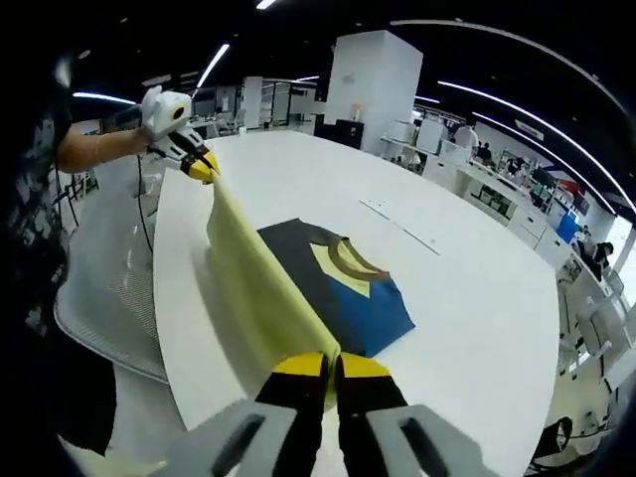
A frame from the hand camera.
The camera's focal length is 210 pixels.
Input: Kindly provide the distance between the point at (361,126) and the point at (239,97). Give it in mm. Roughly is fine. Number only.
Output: 4907
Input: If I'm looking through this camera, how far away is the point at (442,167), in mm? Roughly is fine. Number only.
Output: 1900
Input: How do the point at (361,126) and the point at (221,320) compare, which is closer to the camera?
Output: point at (221,320)
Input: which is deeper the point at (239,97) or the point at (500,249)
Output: point at (239,97)
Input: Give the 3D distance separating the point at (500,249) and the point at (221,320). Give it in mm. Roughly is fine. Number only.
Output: 804
